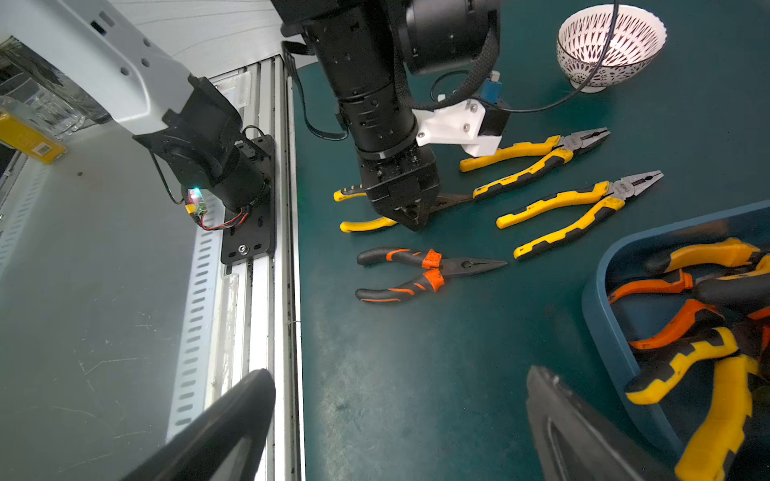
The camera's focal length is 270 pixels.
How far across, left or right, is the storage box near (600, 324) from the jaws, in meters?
right by 0.169

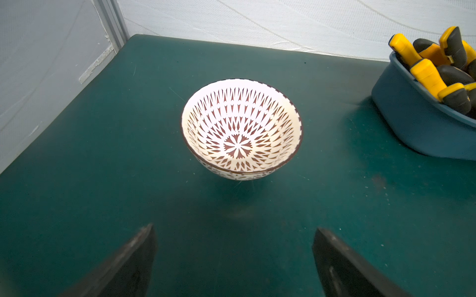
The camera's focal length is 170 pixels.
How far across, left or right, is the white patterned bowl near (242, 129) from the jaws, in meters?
right by 0.008

